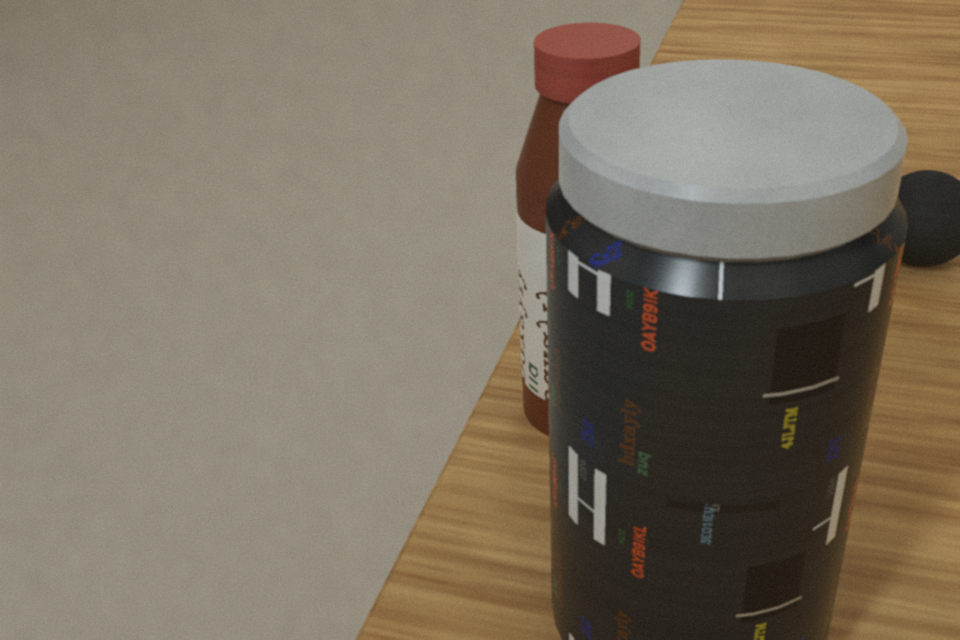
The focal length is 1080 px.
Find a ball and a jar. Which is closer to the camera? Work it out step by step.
Ball: pixel (930, 217), depth ≈ 41.4 cm
Jar: pixel (714, 345), depth ≈ 20.1 cm
Compare the depths: 20.1 < 41.4
Closer to the camera: jar
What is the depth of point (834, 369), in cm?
20.9
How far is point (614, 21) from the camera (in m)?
3.087
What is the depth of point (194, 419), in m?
1.638
